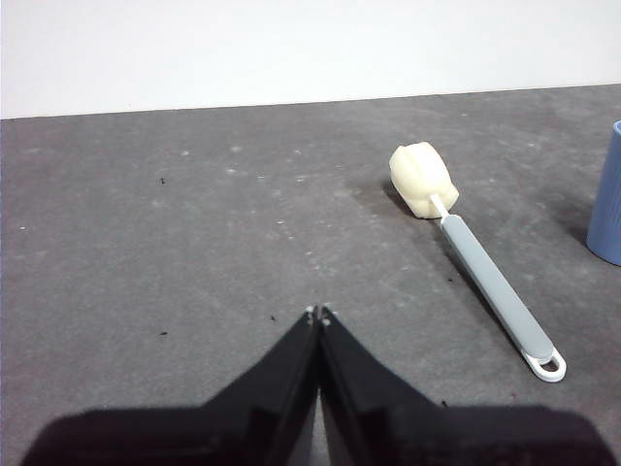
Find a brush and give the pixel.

(475,257)

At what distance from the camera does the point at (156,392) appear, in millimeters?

Around 253mm.

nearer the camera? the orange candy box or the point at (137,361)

Orange candy box not found.

